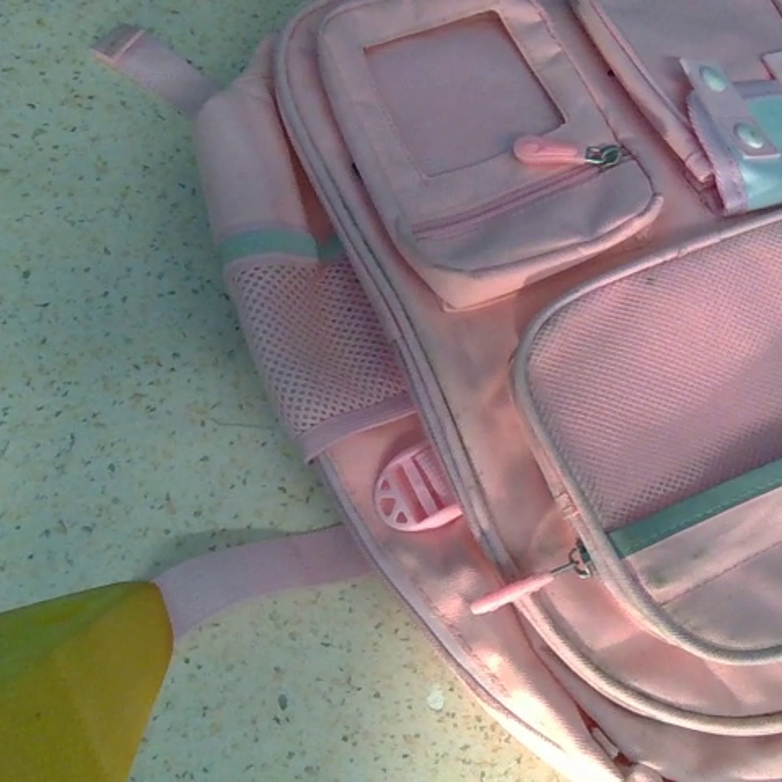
Input: Swinging the camera left or right would put the pink webbing strap located at 126,49 farther from the centre of view. Which is it?
A. right
B. left
Output: A. right
Input: To get rid of the pink webbing strap located at 126,49 with a single half-width crop, which side should I cut away, right or left?
A. left
B. right
Output: A. left
